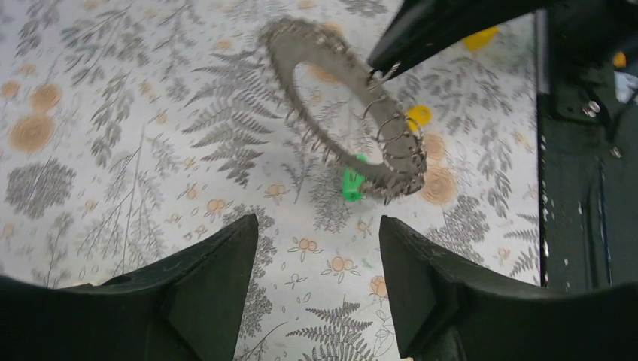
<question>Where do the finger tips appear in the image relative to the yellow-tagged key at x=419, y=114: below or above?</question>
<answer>In the image, the finger tips are below the yellow-tagged key at x=419, y=114.</answer>
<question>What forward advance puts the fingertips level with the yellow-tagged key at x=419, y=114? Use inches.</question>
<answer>7.8 in more.</answer>
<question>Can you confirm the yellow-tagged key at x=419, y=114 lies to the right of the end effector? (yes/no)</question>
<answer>Yes.</answer>
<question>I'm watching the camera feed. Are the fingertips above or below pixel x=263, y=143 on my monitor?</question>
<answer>The fingertips appear below pixel x=263, y=143 in the image.</answer>
